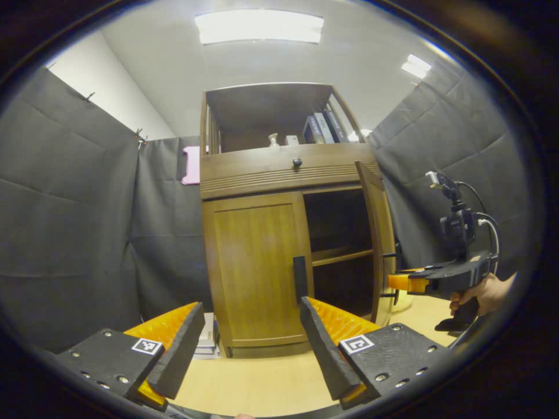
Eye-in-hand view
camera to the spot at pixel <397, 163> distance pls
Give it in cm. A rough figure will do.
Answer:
The depth is 105 cm.
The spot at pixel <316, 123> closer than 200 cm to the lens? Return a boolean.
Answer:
True
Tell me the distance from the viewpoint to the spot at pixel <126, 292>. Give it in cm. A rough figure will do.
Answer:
Around 69 cm.
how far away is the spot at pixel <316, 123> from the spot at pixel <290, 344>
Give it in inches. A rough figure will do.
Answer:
The distance is about 41 in.
